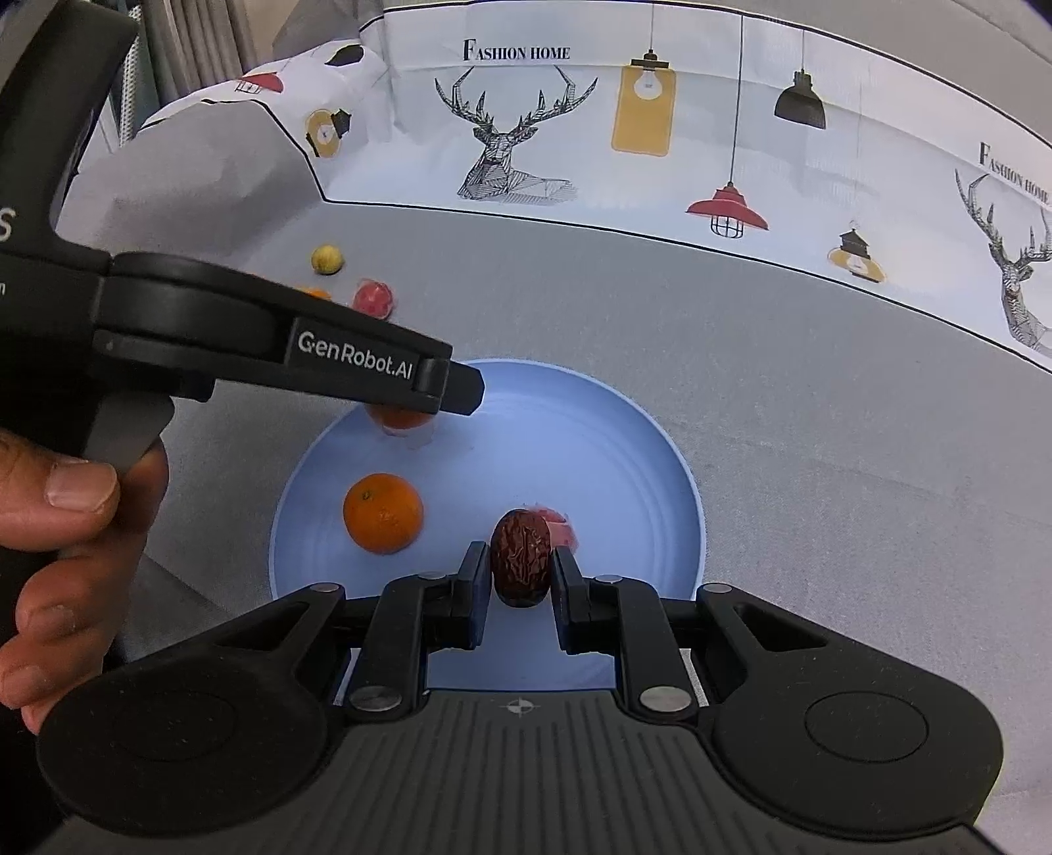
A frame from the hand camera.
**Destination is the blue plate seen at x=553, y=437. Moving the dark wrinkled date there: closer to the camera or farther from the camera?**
farther

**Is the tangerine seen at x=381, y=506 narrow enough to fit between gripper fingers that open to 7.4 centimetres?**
Yes

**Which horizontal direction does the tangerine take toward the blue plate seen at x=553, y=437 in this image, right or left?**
right

